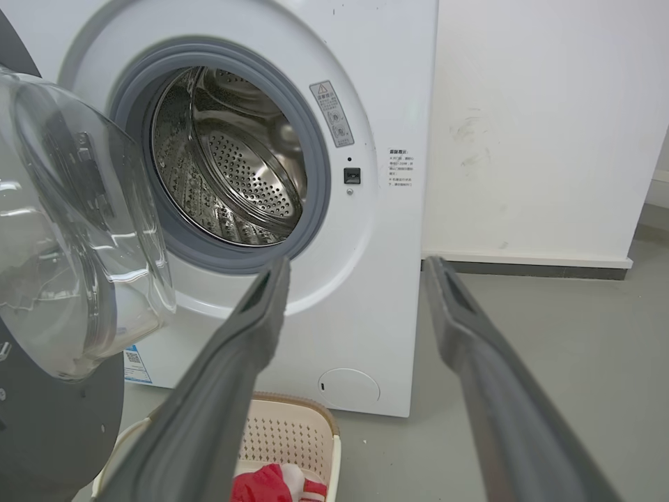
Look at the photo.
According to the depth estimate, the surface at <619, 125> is 849 millimeters from the camera.
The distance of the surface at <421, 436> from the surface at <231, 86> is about 854 millimeters.
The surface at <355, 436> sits 649 millimeters from the camera.
